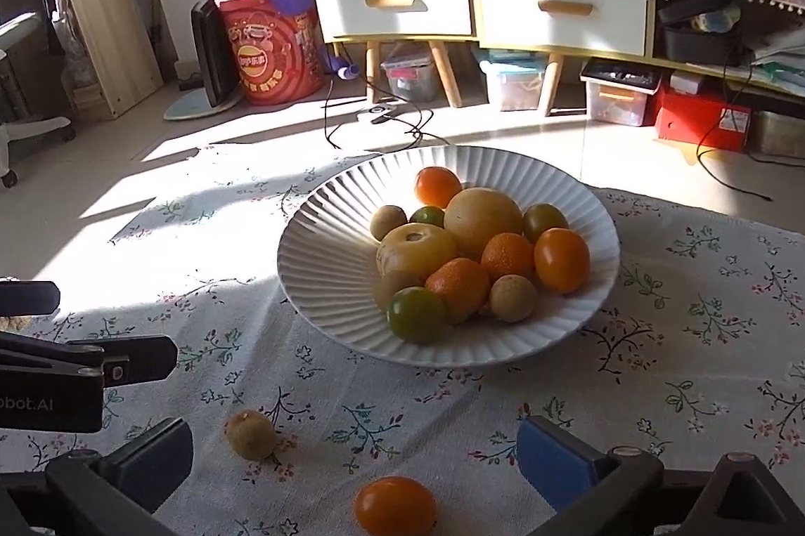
Which way does the green round fruit near <415, 313> slide in the picture if it's pulled toward the orange tomato near <559, 250>, left or right?
Right.
Which side of centre would the floral cloth near <739, 335> appear on in a copy of this photo wrongly mirrored left-to-right once, left or right?
Left.
To hold on to the orange tomato near <559, 250> for as long as possible while panning, which way should the camera go, right or left?
Right.
Suppose a robot drags the floral cloth near <739, 335> a little to the left. Relative to the image, is that away from the centre or toward the centre?
Toward the centre.
